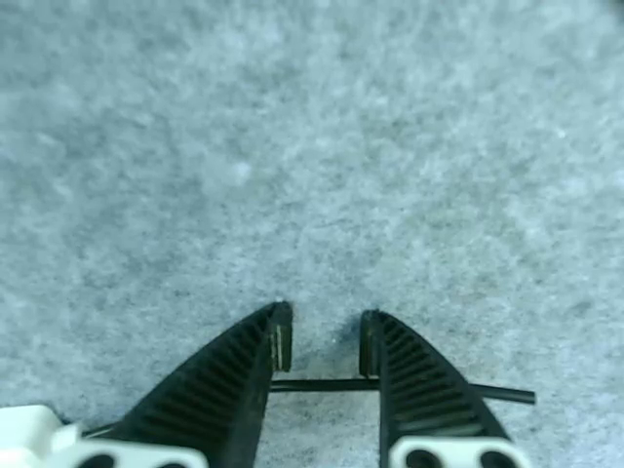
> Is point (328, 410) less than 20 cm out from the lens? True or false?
True
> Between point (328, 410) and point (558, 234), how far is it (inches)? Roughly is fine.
roughly 3 in
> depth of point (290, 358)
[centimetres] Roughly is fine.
The camera is 11 cm from point (290, 358).
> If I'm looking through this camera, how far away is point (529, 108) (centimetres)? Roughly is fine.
Its depth is about 9 cm.
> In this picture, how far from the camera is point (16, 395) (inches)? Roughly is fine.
About 5 in from the camera.
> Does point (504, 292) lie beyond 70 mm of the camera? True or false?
True
